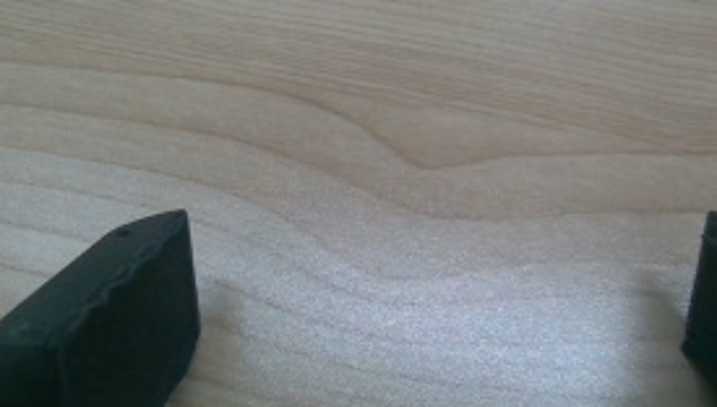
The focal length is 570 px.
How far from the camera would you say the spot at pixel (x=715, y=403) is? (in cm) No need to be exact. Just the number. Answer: 9
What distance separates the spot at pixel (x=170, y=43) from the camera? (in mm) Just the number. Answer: 135
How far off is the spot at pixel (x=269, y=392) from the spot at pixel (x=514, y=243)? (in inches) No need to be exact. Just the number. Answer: 2
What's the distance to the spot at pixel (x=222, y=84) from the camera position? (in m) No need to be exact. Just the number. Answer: 0.13
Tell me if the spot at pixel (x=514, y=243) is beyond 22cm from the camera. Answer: No
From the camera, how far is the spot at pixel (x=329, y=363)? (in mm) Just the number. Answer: 98
